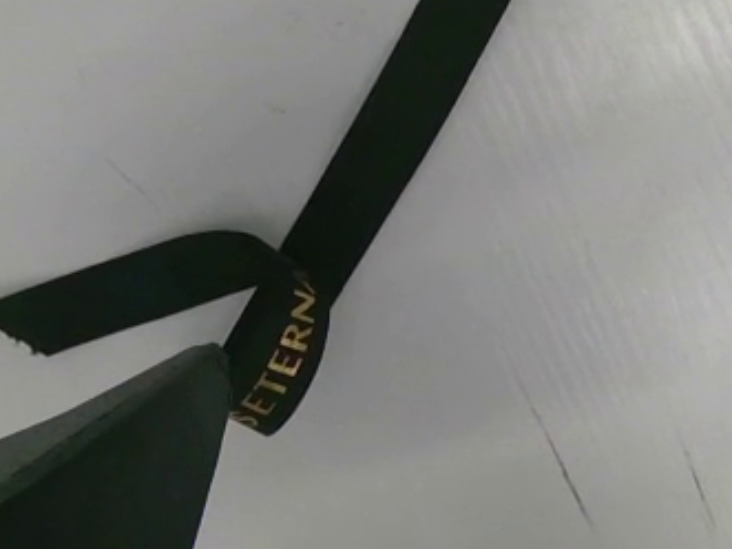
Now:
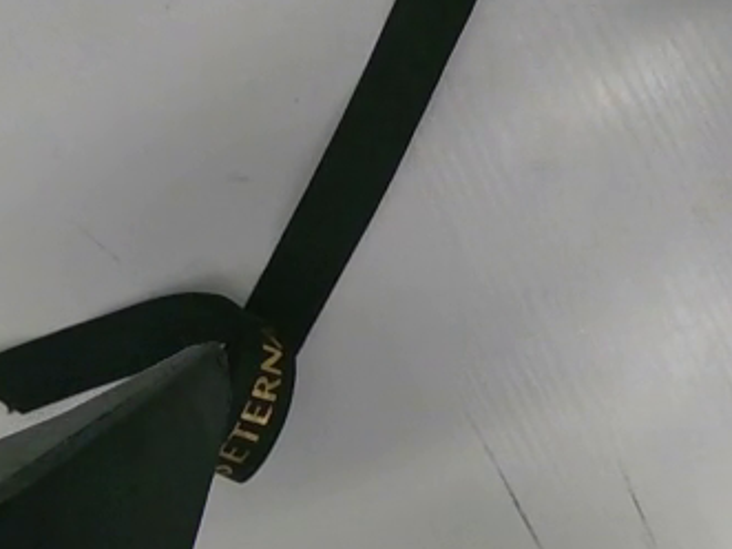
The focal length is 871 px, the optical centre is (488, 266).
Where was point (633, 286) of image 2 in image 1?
[706, 244]
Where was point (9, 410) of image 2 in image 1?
[33, 351]
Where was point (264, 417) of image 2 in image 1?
[292, 368]
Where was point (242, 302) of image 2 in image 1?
[276, 243]
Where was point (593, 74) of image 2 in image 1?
[674, 2]
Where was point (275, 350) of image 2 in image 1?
[307, 296]
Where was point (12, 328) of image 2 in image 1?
[35, 264]
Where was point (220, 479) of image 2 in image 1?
[250, 432]
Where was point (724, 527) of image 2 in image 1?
out of view
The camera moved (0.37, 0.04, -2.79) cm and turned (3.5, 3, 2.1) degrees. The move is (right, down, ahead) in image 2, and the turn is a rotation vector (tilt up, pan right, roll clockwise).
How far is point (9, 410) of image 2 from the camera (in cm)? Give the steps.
Match in image 1: (33, 351)
Lens distortion: small
With the camera's turn undone = (33, 351) rotated by (-3.5, -3, -2.1) degrees = (-26, 427)
Shift in x = -26 − 9 = -35 px
Pixels from centre = -26 − 488 = -514 px
Depth = (focal length × move right − pixels from centre × move ahead) ÷ shift = (871 × 0.37 − (-514) × (-2.79)) ÷ (-35) = (322.27 − 1434.06) ÷ (-35) = -1111.79 ÷ (-35) = 31.8 cm
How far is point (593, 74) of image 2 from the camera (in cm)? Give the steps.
Match in image 1: (674, 2)
Lens distortion: small
With the camera's turn undone = (674, 2) rotated by (-3.5, -3, -2.1) degrees = (616, 56)
Shift in x = 616 − 593 = 23 px
Pixels from centre = 616 − 488 = 128 px
Depth = (focal length × move right − pixels from centre × move ahead) ÷ shift = (871 × 0.37 − 128 × (-2.79)) ÷ 23 = (322.27 − (-357.12)) ÷ 23 = 679.39 ÷ 23 = 29.5 cm
